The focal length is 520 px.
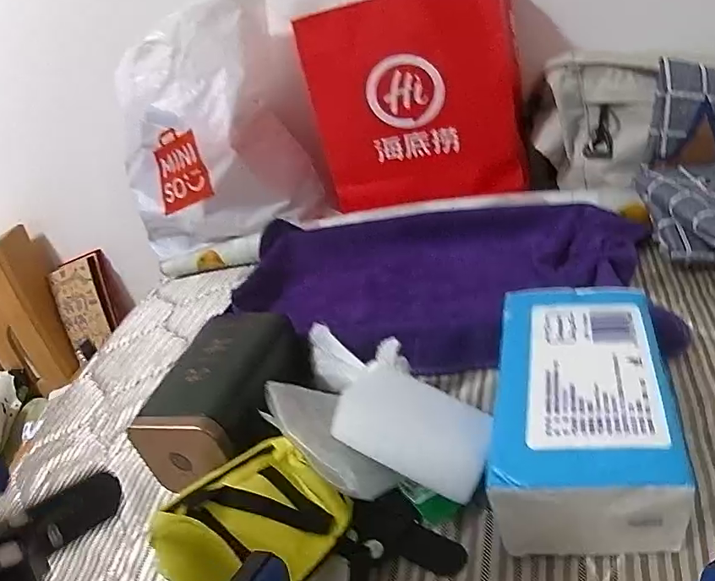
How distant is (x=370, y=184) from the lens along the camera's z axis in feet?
2.067

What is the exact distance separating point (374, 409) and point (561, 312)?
0.121 m

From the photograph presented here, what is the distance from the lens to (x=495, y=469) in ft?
0.668

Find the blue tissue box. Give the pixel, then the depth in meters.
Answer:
(591,415), 0.213 meters

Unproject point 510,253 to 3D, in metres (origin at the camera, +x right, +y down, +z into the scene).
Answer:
(0.143, -0.037, 0.481)

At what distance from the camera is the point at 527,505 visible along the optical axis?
0.196 metres

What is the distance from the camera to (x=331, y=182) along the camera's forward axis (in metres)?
0.702

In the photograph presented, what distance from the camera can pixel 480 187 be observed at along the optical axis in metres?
0.586

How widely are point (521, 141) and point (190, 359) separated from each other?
41.9cm

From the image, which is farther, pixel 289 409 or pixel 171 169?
pixel 171 169

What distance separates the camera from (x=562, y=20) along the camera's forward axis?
0.565 metres

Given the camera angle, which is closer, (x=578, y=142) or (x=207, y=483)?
(x=207, y=483)

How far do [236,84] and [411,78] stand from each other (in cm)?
20.1

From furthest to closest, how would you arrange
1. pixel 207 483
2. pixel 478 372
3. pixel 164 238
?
pixel 164 238
pixel 478 372
pixel 207 483

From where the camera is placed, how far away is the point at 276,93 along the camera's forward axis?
25.05 inches

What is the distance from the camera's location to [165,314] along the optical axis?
61.4 cm

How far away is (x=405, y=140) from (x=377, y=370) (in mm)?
358

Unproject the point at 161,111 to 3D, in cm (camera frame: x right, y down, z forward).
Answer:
(-25.4, -23.2, 60.1)
